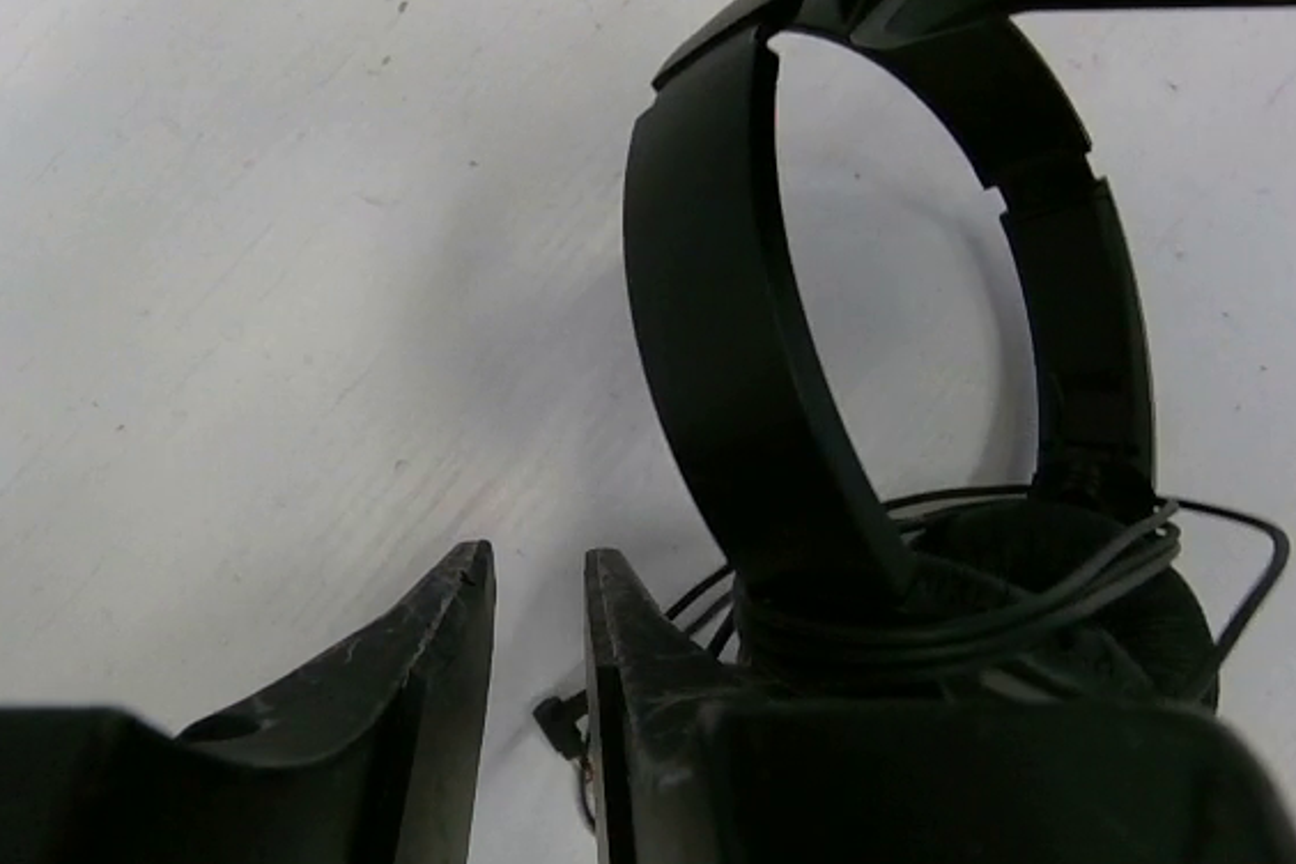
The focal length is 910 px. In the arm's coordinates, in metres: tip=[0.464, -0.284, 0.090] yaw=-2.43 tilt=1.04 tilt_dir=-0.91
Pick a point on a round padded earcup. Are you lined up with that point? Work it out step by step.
Round padded earcup: pixel (1028, 543)
Spot straight below the gripper: (520, 580)
Gap right in the picture: about 0.088 m
Gap up in the picture: about 0.005 m
Picture right, in the arm's axes = (cos(yaw), sin(yaw)) = (cos(-2.43), sin(-2.43)) = (-0.757, -0.653)
Picture up, in the arm's axes = (-sin(yaw), cos(yaw)) = (0.653, -0.757)
Move = gap right * picture right + gap up * picture up = 0.088 * (-0.757, -0.653) + 0.005 * (0.653, -0.757) = (-0.063, -0.061) m
Target = tip + move = (0.464, -0.284) + (-0.063, -0.061) = (0.401, -0.345) m
Distance to move = sqrt((-0.063)^2 + (-0.061)^2) = 0.088 m
Lined up (within 0.02 m)? 0.088 >= 0.02, so no
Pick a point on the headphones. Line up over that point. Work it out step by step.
Headphones: pixel (1083, 600)
Spot straight below the gripper: (520, 580)
Gap right in the picture: about 0.083 m
Gap up in the picture: about -0.005 m
Picture right, in the arm's axes = (cos(yaw), sin(yaw)) = (cos(-2.43), sin(-2.43)) = (-0.757, -0.653)
Picture up, in the arm's axes = (-sin(yaw), cos(yaw)) = (0.653, -0.757)
Move = gap right * picture right + gap up * picture up = 0.083 * (-0.757, -0.653) + (-0.005) * (0.653, -0.757) = (-0.066, -0.050) m
Target = tip + move = (0.464, -0.284) + (-0.066, -0.050) = (0.398, -0.334) m
Distance to move = sqrt((-0.066)^2 + (-0.050)^2) = 0.083 m
Lined up to begin with (within 0.02 m)? 0.083 >= 0.02, so no
